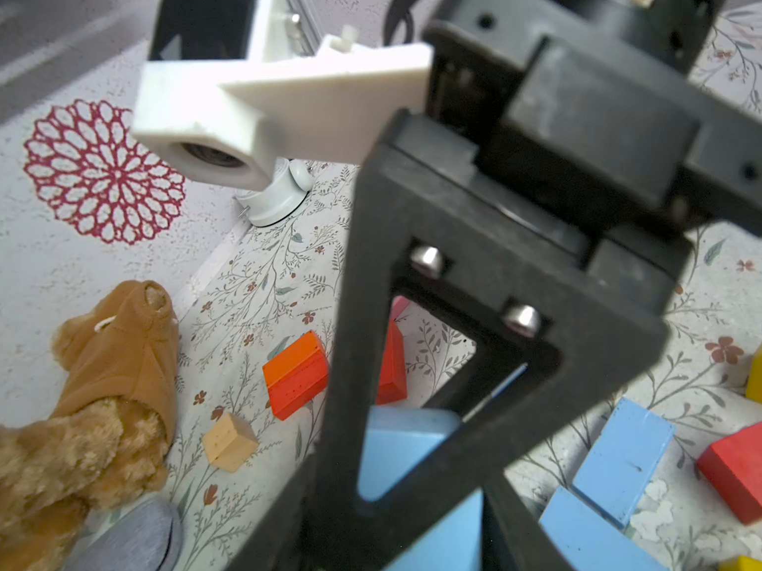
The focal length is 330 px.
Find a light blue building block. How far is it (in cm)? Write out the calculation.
Pixel: (615, 473)
Endpoints: (596, 508), (650, 412)
Span in the image = √((650 - 596)² + (508 - 412)²) = 110 px
True span ≈ 6.0 cm
Depth = focal length · true span / span in the image = 330 · 6.0 / 110 = 18.0 cm
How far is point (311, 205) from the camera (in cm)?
51.4
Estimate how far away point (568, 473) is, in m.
0.198
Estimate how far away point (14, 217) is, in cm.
35.1
